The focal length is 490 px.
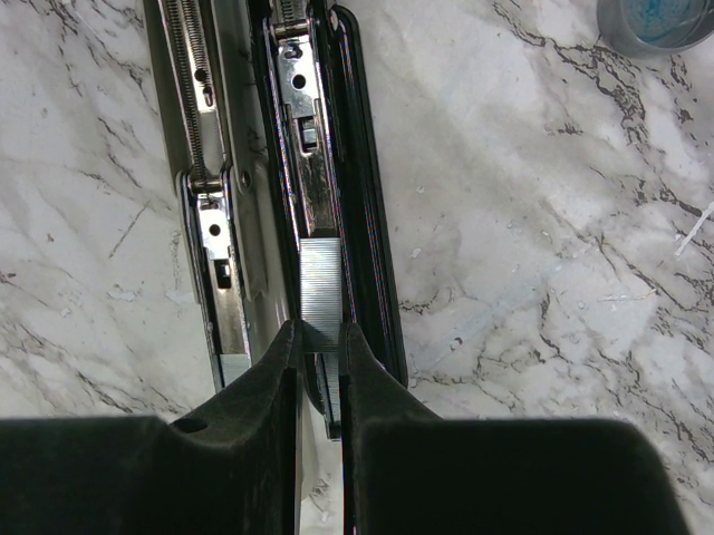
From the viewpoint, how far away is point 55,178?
0.630ft

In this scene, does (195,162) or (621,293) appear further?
(621,293)

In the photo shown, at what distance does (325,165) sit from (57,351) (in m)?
0.158

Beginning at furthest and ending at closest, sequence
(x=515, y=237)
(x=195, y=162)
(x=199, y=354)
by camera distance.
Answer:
(x=199, y=354)
(x=515, y=237)
(x=195, y=162)

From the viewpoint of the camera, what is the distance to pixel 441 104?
16.9cm

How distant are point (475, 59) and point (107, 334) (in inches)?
7.33

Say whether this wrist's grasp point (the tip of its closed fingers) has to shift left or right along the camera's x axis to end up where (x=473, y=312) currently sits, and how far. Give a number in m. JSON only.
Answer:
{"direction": "right", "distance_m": 0.054}

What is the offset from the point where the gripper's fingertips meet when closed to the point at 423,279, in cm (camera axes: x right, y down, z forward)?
(3.5, -1.5, 3.8)

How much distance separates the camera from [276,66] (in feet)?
0.479

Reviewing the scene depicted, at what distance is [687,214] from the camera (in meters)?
0.170

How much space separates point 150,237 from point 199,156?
2.15 inches

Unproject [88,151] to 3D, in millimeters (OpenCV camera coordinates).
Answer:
(-106, -46, 187)

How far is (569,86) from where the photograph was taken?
0.535ft

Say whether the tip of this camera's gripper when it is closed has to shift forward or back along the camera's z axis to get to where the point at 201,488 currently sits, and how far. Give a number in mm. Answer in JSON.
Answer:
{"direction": "back", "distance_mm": 103}

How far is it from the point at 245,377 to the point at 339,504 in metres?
0.153

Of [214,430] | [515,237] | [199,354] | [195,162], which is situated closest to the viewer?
[214,430]

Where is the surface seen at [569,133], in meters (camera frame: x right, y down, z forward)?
(0.073, -0.046, 0.167)

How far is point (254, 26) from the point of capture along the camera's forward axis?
6.28 inches

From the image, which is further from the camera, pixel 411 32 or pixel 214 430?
pixel 411 32

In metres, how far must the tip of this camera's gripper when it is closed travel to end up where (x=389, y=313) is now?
0.037

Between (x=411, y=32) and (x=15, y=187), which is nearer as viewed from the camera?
(x=411, y=32)

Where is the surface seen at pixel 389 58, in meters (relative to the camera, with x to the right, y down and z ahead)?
(0.011, -0.072, 0.166)

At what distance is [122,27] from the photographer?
0.173 metres

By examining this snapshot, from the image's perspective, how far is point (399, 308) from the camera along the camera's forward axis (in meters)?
0.192

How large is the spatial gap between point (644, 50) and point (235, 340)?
16.1cm

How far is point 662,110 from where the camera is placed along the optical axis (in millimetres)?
162

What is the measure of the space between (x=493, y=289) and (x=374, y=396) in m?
0.111
